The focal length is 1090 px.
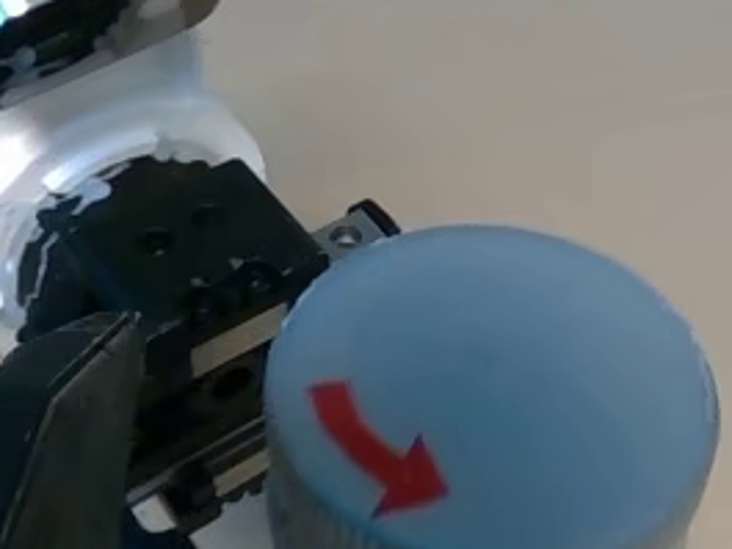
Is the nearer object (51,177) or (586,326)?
(586,326)

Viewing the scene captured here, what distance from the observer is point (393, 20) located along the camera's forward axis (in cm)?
57.6

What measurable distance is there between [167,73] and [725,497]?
0.239 metres

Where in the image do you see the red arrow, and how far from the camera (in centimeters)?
[374,451], 12.2 centimeters

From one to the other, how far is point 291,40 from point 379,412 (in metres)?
0.462

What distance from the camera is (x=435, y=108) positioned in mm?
514

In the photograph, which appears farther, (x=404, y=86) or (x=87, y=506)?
(x=404, y=86)

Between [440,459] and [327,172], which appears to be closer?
[440,459]

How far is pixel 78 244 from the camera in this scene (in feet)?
0.631

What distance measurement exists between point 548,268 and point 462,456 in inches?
1.23

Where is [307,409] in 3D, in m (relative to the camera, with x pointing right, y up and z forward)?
(-0.007, -0.015, 0.125)

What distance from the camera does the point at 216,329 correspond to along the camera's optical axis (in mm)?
186

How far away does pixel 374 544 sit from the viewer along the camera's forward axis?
0.380 feet

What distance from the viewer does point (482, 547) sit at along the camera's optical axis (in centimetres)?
11.5

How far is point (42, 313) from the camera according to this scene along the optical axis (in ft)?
0.673

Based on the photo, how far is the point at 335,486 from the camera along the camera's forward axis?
119 mm

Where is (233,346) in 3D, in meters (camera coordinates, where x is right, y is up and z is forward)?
(-0.023, -0.012, 0.191)

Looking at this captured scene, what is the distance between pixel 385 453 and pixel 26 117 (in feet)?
0.363
